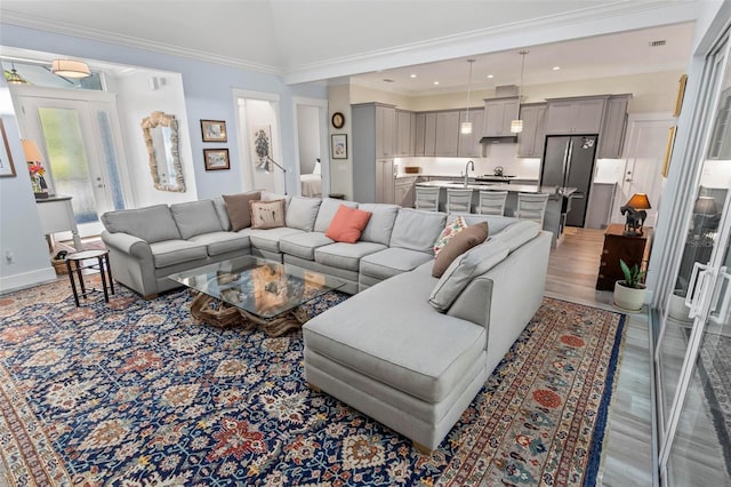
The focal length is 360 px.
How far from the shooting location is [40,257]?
419cm

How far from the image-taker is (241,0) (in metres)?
4.84

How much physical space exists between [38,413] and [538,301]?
12.2 feet

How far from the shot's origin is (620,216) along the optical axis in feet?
23.3

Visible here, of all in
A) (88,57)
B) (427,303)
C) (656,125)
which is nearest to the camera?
(427,303)

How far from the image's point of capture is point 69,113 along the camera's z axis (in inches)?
235

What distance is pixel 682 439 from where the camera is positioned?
1.55 m

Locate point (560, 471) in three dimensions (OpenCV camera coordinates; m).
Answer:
(0.94, 1.10, 1.72)

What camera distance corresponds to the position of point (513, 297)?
97.1 inches

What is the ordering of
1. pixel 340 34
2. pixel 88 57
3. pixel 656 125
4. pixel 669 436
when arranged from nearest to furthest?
pixel 669 436 → pixel 88 57 → pixel 340 34 → pixel 656 125

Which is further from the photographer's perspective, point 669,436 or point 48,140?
point 48,140

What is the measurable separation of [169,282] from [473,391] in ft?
10.7

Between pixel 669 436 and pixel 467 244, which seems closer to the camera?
pixel 669 436

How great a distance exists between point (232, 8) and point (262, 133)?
145 inches

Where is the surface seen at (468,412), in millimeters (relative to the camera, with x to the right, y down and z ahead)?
(608, 992, 2100)

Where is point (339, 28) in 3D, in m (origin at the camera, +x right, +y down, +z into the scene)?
(-0.37, -3.06, 5.07)

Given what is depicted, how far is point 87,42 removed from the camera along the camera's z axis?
14.3 ft

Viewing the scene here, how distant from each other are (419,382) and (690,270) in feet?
6.33

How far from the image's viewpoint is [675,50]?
217 inches

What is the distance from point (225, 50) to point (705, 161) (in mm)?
5963

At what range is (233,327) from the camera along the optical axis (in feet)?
10.3

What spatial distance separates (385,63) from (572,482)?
5.24 m
